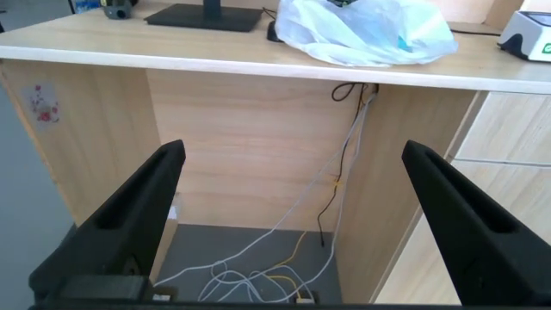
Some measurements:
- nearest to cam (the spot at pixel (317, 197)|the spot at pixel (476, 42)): spot at pixel (476, 42)
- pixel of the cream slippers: Not in the image
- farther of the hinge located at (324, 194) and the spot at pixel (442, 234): Not visible
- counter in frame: Yes
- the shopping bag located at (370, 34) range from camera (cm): 34.8
